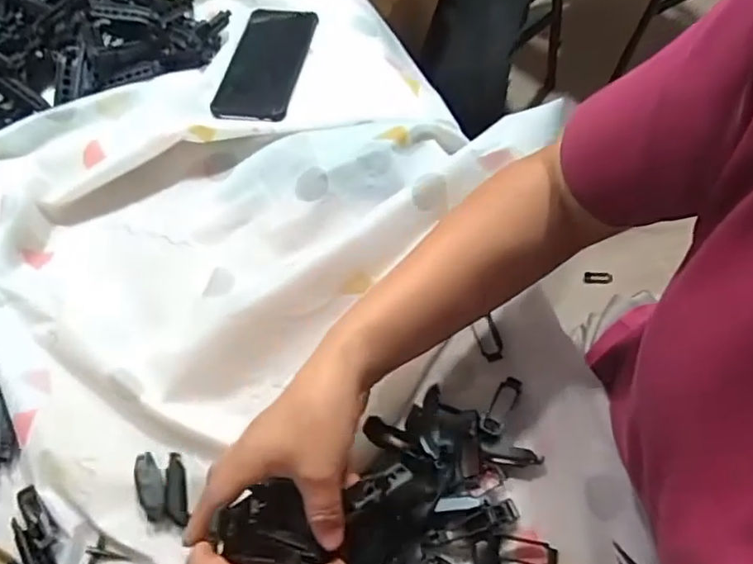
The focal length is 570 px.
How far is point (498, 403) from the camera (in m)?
0.439
